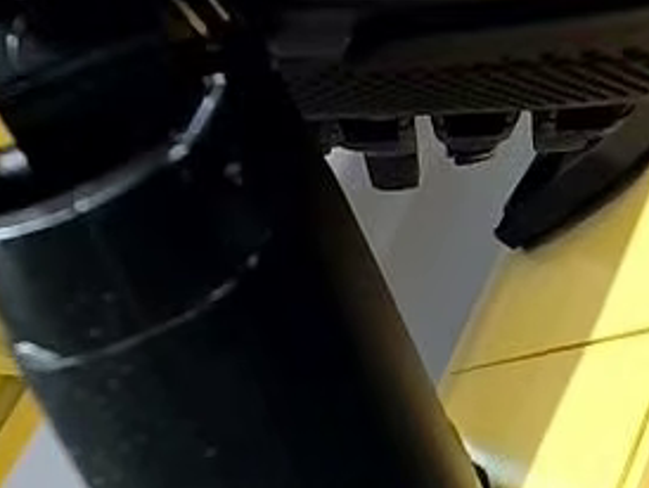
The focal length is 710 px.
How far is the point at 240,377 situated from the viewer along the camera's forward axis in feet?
0.210

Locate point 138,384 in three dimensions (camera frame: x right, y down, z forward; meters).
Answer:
(-0.016, 0.012, 0.063)

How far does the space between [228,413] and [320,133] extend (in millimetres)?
49

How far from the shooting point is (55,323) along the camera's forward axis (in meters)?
0.062

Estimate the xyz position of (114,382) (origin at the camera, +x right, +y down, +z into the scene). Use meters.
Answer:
(-0.018, 0.012, 0.063)

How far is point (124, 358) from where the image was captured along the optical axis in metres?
0.063

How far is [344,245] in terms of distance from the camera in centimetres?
7.1

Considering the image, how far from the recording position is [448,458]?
7.8 centimetres

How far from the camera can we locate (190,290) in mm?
62

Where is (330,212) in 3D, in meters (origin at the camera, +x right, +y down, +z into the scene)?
(0.001, -0.003, 0.070)

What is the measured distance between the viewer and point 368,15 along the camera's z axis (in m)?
0.063

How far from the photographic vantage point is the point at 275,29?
65 mm

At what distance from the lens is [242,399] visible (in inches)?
2.54
